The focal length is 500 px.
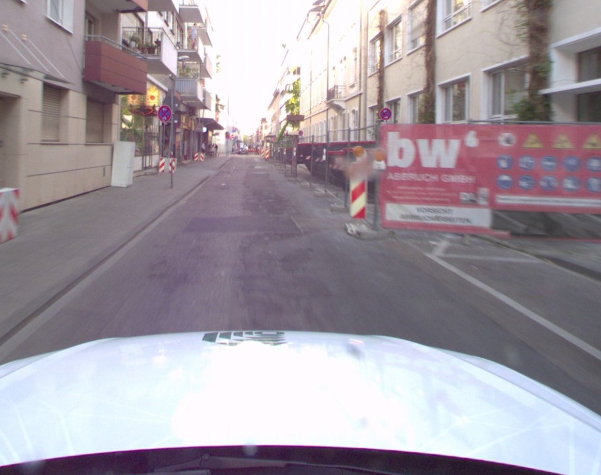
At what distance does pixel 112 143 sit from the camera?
15678 millimetres

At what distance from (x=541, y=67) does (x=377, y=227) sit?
6558mm

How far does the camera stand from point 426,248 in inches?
341

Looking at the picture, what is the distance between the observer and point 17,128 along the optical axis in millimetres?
9041

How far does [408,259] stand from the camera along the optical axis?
7.55 meters

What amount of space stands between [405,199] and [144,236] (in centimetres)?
468

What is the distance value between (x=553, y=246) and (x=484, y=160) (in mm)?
2255

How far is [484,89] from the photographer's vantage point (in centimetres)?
1553

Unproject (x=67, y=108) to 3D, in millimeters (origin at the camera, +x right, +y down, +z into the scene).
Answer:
(-5820, -3124, 11547)

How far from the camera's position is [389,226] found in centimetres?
900

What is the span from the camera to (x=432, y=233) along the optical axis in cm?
891

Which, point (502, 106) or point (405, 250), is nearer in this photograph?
point (405, 250)

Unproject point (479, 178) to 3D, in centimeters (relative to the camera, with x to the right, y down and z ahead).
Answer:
(286, -99, 857)

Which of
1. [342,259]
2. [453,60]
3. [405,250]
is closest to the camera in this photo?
[342,259]

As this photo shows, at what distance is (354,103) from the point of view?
32.4m

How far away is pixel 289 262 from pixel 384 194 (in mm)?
2587

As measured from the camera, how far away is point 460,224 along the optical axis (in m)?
8.75

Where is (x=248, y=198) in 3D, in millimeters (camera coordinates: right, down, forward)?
(-1711, -1257, 15824)

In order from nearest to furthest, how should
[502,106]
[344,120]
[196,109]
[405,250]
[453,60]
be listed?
[405,250], [502,106], [453,60], [344,120], [196,109]

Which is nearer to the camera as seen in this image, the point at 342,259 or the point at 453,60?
the point at 342,259

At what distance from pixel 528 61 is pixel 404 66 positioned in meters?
11.1

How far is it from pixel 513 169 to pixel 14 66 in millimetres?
9044

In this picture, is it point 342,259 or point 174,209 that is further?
point 174,209
